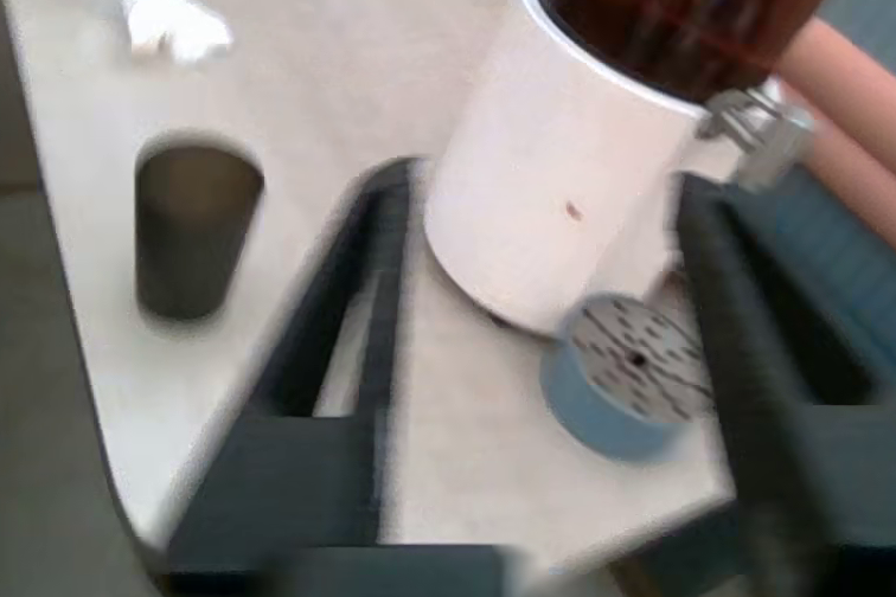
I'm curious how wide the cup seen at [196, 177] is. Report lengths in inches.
I'd estimate 2.6in.
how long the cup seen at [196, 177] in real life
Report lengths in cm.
I'd say 12.0cm.
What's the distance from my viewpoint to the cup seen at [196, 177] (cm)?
Approximately 48.5cm.
